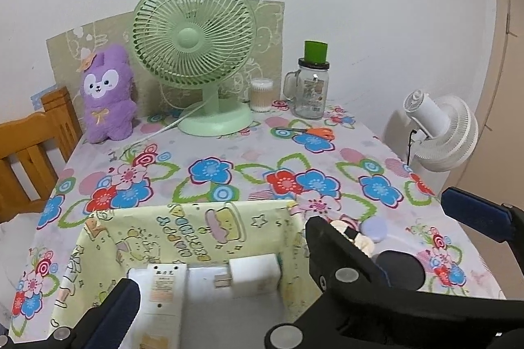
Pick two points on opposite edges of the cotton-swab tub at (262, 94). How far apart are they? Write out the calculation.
True span ≈ 6.2 cm
Edge pixels: (248, 95), (274, 95)
Span in the image = 274 - 248 = 26 px
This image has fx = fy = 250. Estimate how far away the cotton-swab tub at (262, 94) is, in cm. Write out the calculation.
Depth = focal length * true span / span in the image = 250 * 6.2 / 26 = 59.6 cm
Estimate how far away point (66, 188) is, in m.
0.396
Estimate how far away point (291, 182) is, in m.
0.387
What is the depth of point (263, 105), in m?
0.578
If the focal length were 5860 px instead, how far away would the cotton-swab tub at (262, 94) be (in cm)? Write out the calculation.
Depth = focal length * true span / span in the image = 5860 * 6.2 / 26 = 1397.4 cm
